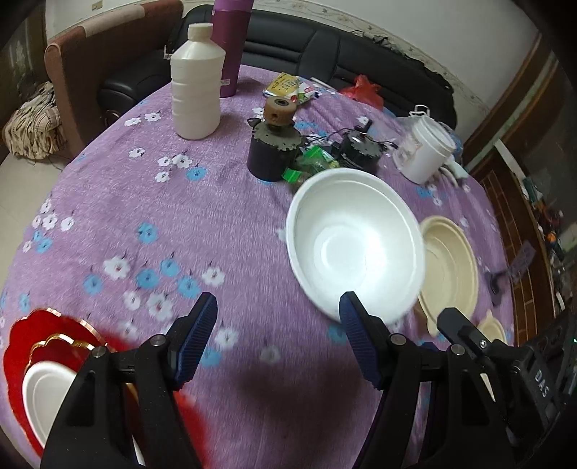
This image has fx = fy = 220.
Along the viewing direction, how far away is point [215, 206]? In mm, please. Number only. 231
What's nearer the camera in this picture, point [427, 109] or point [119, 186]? point [119, 186]
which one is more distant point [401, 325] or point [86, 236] point [401, 325]
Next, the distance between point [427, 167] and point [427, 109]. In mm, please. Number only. 1098
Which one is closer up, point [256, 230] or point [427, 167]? point [256, 230]
